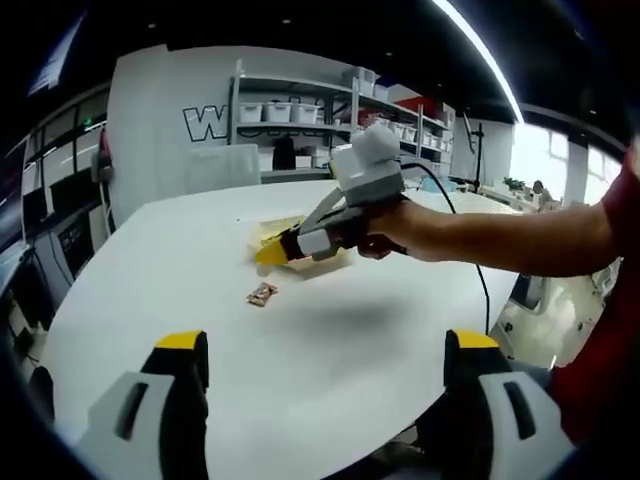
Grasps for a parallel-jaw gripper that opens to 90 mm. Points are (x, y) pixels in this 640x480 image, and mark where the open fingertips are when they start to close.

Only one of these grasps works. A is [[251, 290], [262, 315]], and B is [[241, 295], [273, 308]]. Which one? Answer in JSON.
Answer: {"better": "B", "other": "slips"}

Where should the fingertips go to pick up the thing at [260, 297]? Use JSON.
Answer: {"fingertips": [[244, 309], [278, 283]]}

